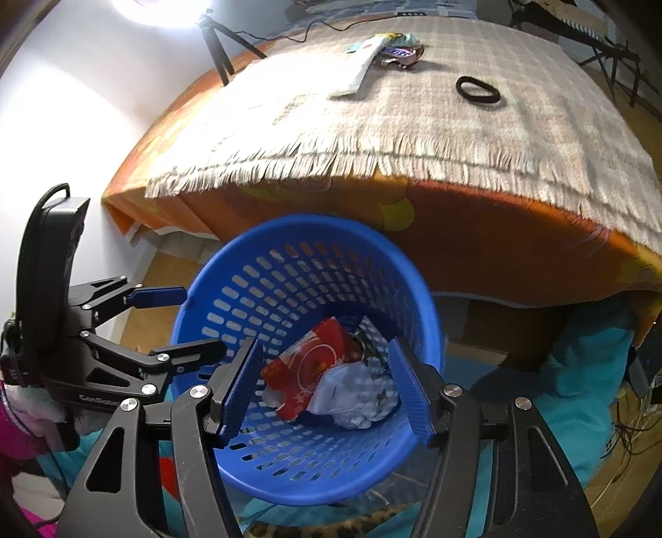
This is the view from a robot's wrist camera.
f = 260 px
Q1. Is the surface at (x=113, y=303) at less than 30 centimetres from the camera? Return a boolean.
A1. True

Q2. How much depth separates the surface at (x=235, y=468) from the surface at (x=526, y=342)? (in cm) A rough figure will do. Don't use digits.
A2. Fourteen centimetres.

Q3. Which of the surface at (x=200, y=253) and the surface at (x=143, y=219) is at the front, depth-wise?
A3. The surface at (x=143, y=219).

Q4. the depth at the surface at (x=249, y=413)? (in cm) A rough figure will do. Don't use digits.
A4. Twenty-seven centimetres.

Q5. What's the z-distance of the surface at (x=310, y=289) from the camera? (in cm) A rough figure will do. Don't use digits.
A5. Thirty-five centimetres.

